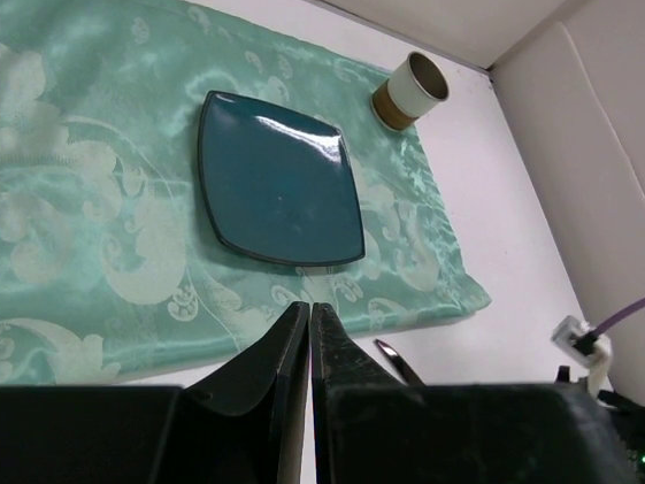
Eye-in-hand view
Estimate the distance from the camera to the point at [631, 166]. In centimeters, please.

77.3 cm

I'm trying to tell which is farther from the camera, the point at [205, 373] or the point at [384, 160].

the point at [384, 160]

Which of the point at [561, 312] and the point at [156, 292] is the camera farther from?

the point at [561, 312]

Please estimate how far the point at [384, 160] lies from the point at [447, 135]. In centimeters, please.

19.7 cm

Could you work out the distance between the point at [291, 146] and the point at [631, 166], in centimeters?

63.8 cm

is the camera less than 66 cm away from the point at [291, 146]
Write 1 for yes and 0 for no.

1

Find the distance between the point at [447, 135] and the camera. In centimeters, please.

73.4 cm

